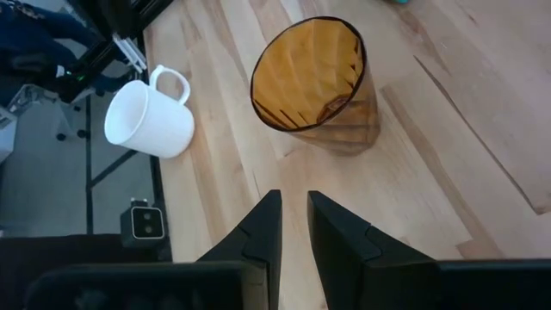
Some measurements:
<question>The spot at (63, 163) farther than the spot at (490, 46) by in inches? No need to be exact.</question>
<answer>89 inches.</answer>
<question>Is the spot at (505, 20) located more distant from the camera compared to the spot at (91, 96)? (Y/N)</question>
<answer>N.</answer>
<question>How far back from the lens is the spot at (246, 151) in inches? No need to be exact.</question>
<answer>14 inches.</answer>
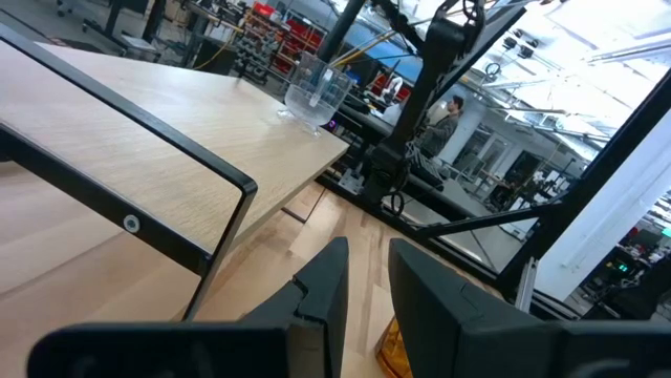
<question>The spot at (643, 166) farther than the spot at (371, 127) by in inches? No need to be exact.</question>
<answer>83 inches.</answer>
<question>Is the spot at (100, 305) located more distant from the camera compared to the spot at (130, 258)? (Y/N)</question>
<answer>N.</answer>
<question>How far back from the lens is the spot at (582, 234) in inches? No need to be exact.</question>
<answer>133 inches.</answer>
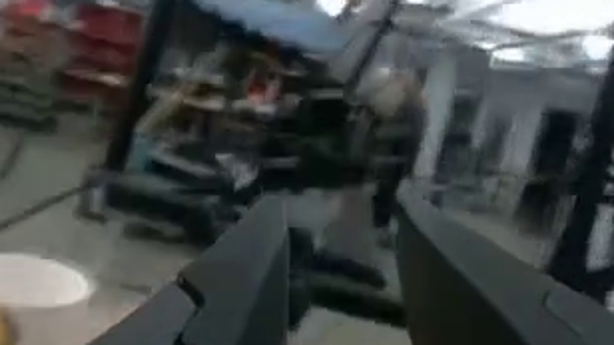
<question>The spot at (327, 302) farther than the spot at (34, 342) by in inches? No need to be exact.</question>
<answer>34 inches.</answer>
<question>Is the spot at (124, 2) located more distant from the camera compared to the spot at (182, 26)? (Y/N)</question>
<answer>Y.</answer>
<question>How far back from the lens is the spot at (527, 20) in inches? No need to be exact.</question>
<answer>175 inches.</answer>
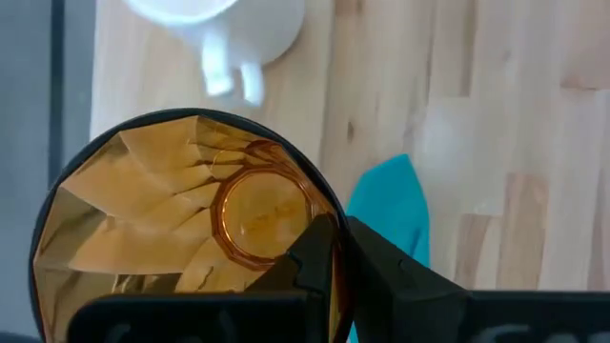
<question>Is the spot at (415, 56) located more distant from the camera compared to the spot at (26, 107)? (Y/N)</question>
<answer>N.</answer>
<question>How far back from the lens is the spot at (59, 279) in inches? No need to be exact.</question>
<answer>4 inches.</answer>
